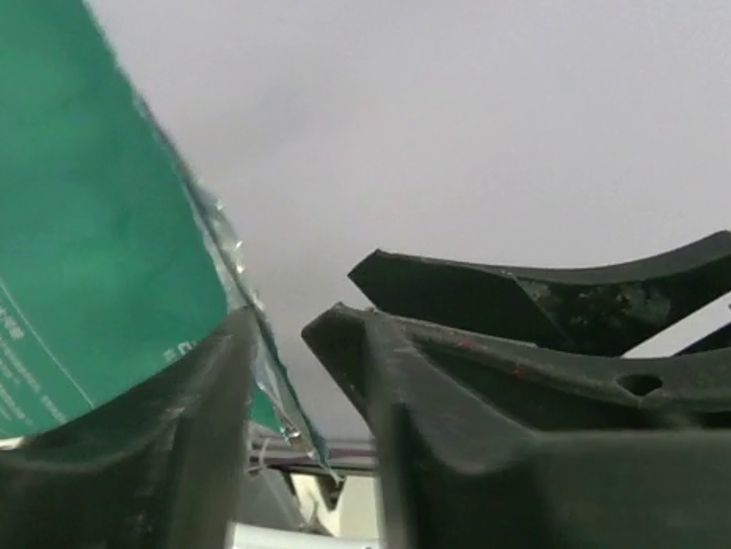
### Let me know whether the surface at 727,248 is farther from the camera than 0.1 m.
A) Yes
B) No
A) Yes

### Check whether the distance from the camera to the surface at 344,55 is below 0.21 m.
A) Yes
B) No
B) No

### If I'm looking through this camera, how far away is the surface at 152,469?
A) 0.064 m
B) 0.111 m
A) 0.064 m

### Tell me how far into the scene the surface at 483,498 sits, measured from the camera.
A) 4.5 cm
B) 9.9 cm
A) 4.5 cm

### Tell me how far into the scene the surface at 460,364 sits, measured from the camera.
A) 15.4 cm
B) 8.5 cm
A) 15.4 cm

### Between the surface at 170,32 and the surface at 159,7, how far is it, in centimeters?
2.2 cm

